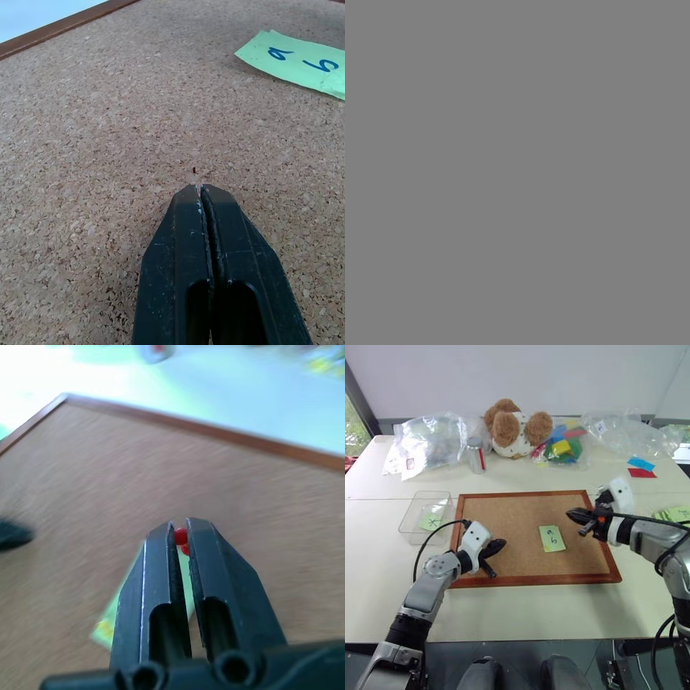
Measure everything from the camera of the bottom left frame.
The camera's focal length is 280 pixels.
**What's farther from the viewpoint: the tiny red-headed pushpin near (181, 538) or the surface at (334, 438)?
(1) the surface at (334, 438)
(2) the tiny red-headed pushpin near (181, 538)**
1

**how far apart the tiny red-headed pushpin near (181, 538) and the surface at (252, 461)
(1) 125 millimeters
(2) 87 millimeters
(3) 180 millimeters**
3

**Does the surface at (5, 361) appear closer to the camera than the surface at (288, 381) in this picture?
(1) No
(2) Yes**
1

**what is distance between the surface at (225, 427) and the surface at (65, 482)
(1) 319 millimeters
(2) 89 millimeters
(3) 604 millimeters
(4) 168 millimeters**
4

